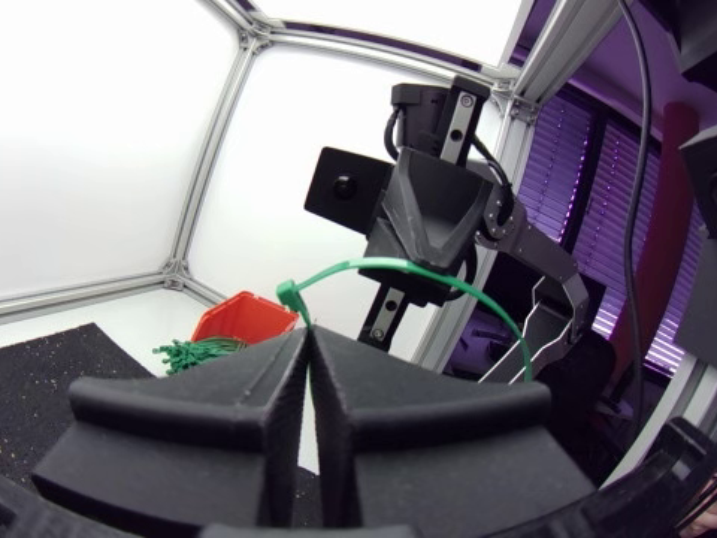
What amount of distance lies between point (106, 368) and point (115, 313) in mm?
220

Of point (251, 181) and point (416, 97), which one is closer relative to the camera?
point (416, 97)

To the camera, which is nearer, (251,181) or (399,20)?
(399,20)

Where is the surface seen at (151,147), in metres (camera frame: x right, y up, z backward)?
(-0.472, 0.279, -0.638)

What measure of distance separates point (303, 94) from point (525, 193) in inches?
80.84

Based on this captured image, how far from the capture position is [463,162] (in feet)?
0.555

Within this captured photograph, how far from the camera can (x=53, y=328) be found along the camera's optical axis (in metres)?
0.441

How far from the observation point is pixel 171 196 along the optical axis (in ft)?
2.553

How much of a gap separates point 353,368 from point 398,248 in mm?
70

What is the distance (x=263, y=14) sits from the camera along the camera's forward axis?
0.666m

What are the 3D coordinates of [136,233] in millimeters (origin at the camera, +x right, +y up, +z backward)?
(-547, 81, -708)

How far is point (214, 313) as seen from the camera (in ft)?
1.934

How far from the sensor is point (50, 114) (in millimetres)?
352

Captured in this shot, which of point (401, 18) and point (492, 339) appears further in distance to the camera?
point (492, 339)

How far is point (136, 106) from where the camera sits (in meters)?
0.542

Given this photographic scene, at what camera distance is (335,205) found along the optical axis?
0.203 m

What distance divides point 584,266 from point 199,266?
2568 mm
